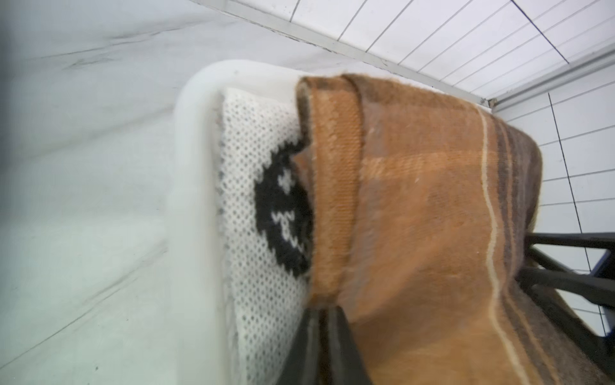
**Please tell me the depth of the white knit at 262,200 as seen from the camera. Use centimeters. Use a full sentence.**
The distance from the camera to the white knit at 262,200 is 7.9cm.

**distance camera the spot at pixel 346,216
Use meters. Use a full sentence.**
Measured from the camera, the spot at pixel 346,216 is 0.079m away.

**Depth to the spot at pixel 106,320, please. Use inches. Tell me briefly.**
The spot at pixel 106,320 is at a depth of 5.7in.

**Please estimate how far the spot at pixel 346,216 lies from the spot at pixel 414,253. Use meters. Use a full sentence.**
The real-world distance between the spot at pixel 346,216 and the spot at pixel 414,253 is approximately 0.047m.

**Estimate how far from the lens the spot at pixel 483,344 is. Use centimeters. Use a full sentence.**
The distance between the lens and the spot at pixel 483,344 is 10.8cm.

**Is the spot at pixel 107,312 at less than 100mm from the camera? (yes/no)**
No

